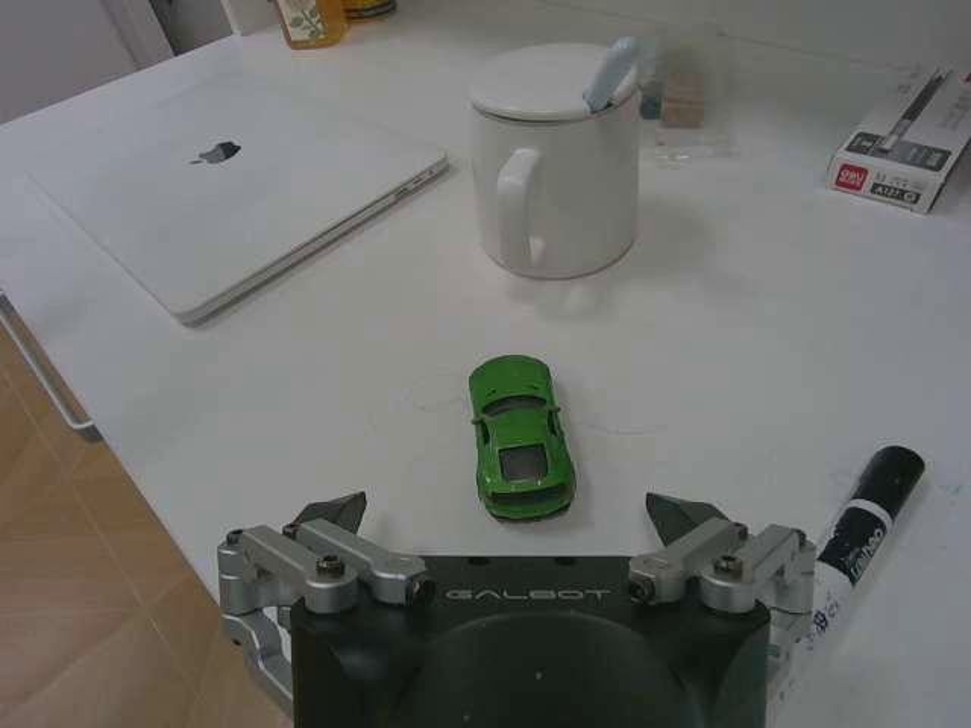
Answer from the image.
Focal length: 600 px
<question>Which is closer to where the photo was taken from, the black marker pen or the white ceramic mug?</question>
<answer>black marker pen</answer>
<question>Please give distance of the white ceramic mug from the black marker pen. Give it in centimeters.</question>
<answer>19.3</answer>
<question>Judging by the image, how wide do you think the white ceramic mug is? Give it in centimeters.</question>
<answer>8.5</answer>
